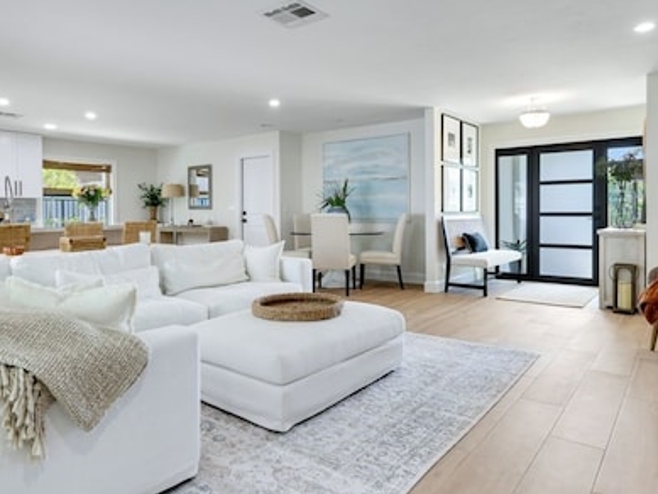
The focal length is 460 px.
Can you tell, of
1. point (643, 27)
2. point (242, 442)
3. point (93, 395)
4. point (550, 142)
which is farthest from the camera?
point (550, 142)

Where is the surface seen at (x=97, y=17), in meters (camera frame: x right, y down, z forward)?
(-1.54, -1.52, 2.82)

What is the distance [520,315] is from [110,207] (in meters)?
7.37

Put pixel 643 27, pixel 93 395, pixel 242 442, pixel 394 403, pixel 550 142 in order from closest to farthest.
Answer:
1. pixel 93 395
2. pixel 242 442
3. pixel 394 403
4. pixel 643 27
5. pixel 550 142

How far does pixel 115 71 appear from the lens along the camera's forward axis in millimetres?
4003

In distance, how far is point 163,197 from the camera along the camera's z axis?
8.97 m

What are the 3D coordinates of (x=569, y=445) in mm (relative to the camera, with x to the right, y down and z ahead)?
(1083, 898, 2233)

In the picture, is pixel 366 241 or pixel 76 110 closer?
pixel 76 110

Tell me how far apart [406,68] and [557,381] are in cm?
284

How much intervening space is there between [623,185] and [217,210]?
6303 mm

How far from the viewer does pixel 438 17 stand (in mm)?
3045

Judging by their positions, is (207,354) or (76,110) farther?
(76,110)

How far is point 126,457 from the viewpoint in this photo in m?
1.56

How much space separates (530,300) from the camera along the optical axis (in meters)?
5.54

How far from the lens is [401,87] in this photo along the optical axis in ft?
15.9

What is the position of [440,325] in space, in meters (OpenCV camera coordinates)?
(1.01, 0.71, 4.34)

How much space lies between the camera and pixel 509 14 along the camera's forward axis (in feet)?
9.96

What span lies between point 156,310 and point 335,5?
2.28 metres

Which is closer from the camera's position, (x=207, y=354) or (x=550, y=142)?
(x=207, y=354)

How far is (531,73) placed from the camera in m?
4.44

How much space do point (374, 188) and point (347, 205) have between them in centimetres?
54

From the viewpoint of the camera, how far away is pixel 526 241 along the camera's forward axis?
6.96 metres

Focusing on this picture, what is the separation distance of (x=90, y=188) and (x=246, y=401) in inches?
201
